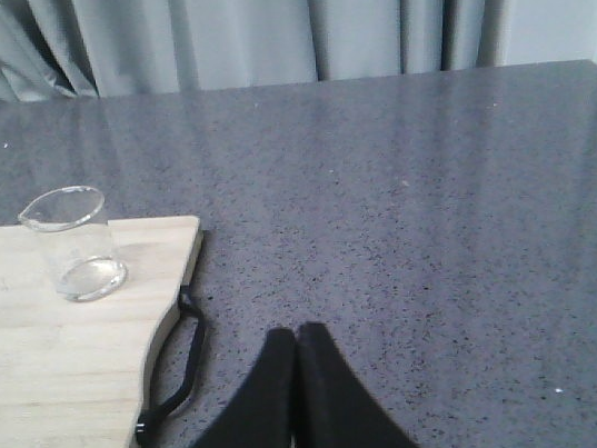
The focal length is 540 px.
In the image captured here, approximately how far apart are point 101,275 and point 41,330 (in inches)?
1.89

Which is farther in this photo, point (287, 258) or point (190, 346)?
point (287, 258)

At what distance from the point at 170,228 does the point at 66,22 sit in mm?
405

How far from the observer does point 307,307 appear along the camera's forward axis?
1.193ft

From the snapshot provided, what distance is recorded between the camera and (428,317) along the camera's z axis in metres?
0.346

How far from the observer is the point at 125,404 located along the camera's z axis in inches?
11.31

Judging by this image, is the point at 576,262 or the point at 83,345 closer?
the point at 83,345

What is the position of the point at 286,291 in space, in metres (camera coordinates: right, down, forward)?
(-0.008, 0.047, 0.378)

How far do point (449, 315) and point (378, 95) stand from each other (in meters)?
0.384

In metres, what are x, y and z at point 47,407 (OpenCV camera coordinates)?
(-0.132, 0.096, 0.290)

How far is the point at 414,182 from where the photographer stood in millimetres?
486

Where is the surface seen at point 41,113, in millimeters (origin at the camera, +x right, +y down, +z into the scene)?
(-326, -140, 698)

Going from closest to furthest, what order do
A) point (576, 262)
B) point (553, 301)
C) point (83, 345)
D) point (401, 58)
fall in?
1. point (83, 345)
2. point (553, 301)
3. point (576, 262)
4. point (401, 58)

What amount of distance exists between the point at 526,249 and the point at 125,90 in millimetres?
558

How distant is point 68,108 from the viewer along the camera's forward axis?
707mm

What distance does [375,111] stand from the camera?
624 millimetres

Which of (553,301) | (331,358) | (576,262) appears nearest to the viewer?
(331,358)

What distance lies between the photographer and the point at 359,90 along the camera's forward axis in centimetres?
68.3

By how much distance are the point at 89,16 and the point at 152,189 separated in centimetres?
29.1

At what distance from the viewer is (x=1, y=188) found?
0.543 meters

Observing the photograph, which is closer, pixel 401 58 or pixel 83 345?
pixel 83 345

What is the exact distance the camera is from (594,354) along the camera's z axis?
312mm

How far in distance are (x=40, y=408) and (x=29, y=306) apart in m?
0.092
